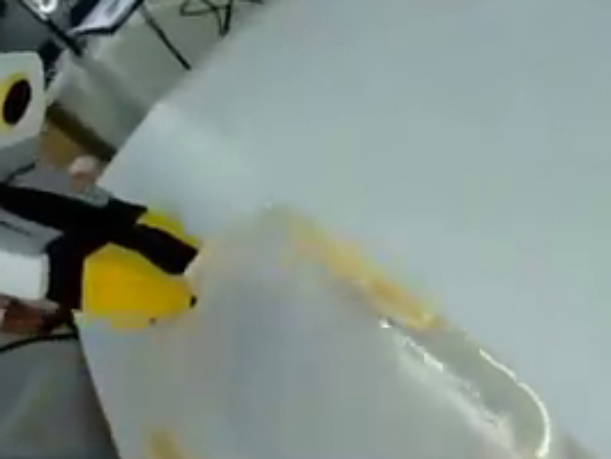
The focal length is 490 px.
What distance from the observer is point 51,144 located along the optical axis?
5.594 feet

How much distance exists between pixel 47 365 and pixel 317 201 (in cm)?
29.3

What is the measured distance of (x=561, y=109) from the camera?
0.251 m

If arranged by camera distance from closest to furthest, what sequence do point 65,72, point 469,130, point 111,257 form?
point 111,257, point 469,130, point 65,72

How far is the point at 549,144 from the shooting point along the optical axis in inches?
9.55

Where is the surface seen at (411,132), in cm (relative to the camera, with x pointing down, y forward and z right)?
(-6.4, 30.6, 6.5)

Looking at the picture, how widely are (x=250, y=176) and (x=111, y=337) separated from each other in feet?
0.580

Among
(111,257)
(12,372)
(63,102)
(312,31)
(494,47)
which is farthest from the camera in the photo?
(63,102)

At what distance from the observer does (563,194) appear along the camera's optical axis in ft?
0.724

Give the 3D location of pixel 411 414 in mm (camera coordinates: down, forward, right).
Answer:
(83, 205, 47)

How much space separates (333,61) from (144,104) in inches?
85.51

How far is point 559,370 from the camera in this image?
0.177 meters

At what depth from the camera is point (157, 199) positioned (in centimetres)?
46.1

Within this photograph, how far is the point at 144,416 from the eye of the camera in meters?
0.317

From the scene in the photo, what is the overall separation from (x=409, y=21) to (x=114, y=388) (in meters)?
0.380

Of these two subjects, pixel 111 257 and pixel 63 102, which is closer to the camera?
pixel 111 257

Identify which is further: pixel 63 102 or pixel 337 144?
pixel 63 102

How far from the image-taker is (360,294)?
0.847 ft

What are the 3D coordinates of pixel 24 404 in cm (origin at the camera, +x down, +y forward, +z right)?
(12.5, 34.8, -24.7)

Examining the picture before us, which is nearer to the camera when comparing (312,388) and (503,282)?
(503,282)

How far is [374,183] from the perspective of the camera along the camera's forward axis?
298 millimetres

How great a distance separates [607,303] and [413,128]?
0.559 ft

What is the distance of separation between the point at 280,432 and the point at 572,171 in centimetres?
20.6
